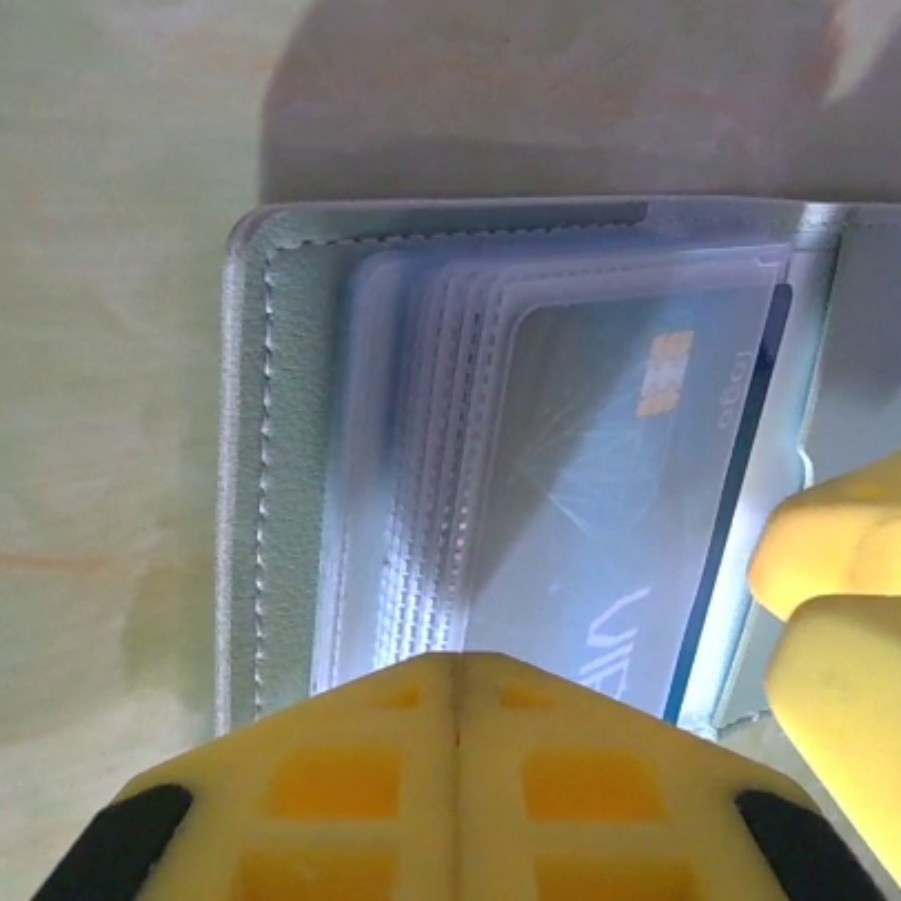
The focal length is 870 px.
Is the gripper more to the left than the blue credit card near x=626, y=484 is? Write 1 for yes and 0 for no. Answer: 1
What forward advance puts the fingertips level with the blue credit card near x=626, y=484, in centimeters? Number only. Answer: 3.0
